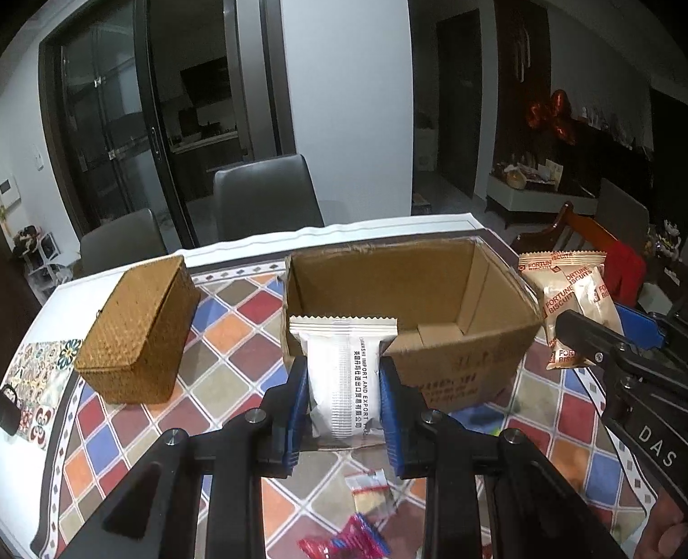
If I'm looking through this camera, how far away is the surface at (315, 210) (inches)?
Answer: about 41.0 in
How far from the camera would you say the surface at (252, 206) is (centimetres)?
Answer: about 98.4 cm
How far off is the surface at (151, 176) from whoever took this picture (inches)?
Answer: about 92.7 in
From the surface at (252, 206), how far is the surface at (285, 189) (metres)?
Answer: about 0.140 m
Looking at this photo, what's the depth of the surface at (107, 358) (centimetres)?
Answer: about 26.4 cm
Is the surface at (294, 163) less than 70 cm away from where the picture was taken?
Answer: no
